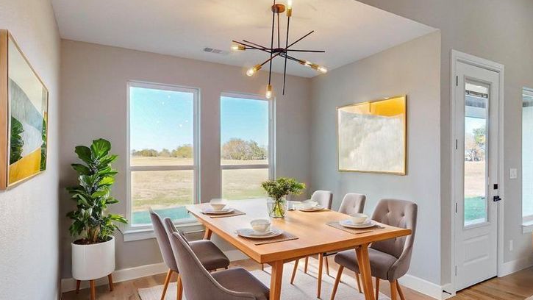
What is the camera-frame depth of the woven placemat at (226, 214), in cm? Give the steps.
Opposite edges: (205, 215), (244, 212)
Physical size across the view ≈ 34.8 cm
Size in the image = √((244 − 205)² + (215 − 212)²) = 39 px
Focal length ≈ 310 px
Distance = focal length × physical size / size in the image = 310 × 34.8 / 39 = 276.6 cm
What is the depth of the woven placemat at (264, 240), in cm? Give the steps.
Opposite edges: (244, 239), (296, 236)
Physical size across the view ≈ 32.6 cm
Size in the image = √((296 − 244)² + (239 − 236)²) = 52 px
Distance = focal length × physical size / size in the image = 310 × 32.6 / 52 = 194.3 cm
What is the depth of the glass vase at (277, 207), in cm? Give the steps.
Opposite edges: (266, 206), (287, 206)
Physical size across the view ≈ 17.5 cm
Size in the image = 287 − 266 = 21 px
Distance = focal length × physical size / size in the image = 310 × 17.5 / 21 = 258.3 cm
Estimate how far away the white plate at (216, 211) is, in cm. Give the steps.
Opposite edges: (201, 211), (236, 210)
Physical size across the view ≈ 31.0 cm
Size in the image = √((236 − 201)² + (211 − 210)²) = 35 px
Distance = focal length × physical size / size in the image = 310 × 31.0 / 35 = 274.6 cm
